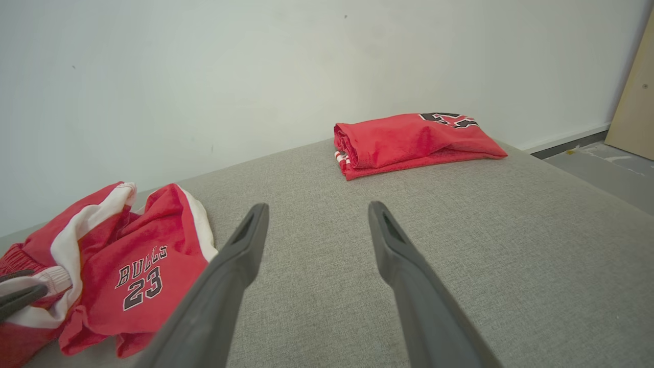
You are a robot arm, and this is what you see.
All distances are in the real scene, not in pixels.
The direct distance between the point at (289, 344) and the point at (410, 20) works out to 67.9 centimeters.
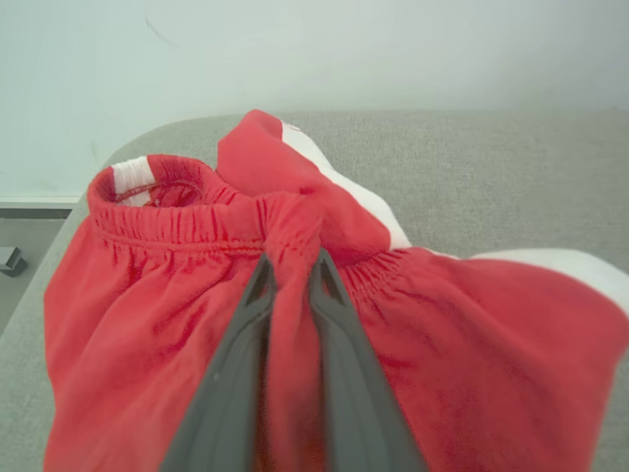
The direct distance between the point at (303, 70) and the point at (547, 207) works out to 29.6 centimeters.
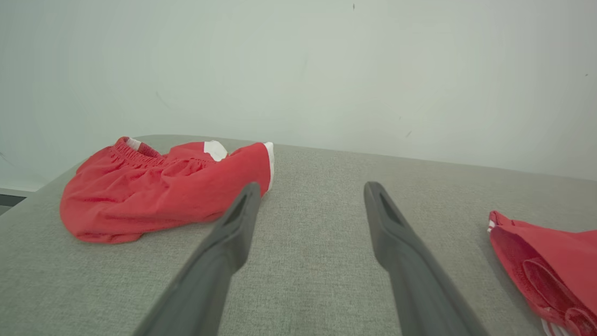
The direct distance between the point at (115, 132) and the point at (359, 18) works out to 62.3 centimeters.
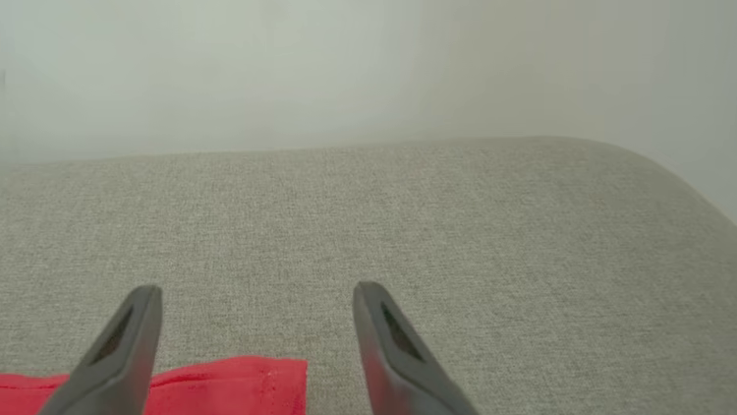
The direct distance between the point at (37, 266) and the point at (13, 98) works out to 27.7 centimeters.
